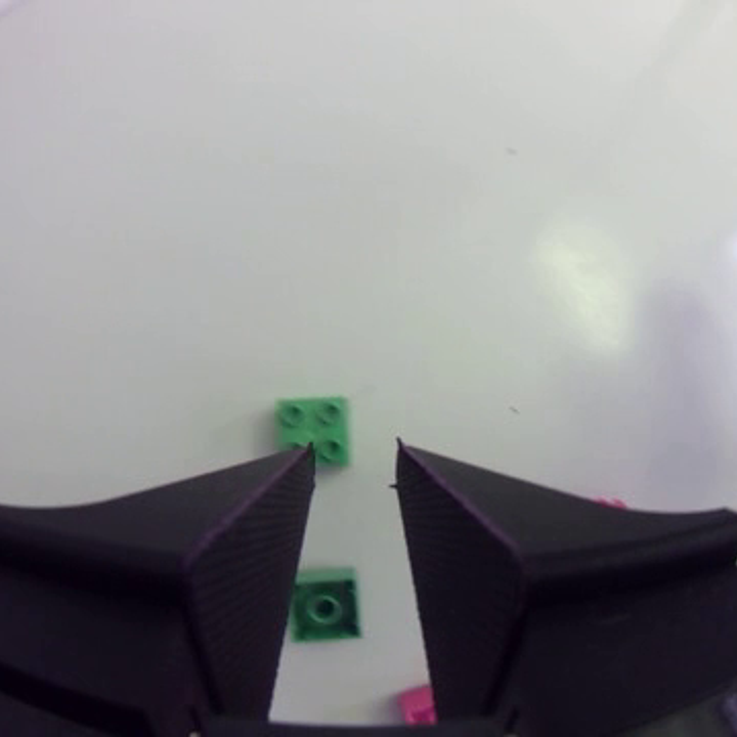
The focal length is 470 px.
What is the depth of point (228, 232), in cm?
24.4
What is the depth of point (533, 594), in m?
0.043
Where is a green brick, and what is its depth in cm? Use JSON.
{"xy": [312, 418], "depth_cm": 20.2}
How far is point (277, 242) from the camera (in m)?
0.243
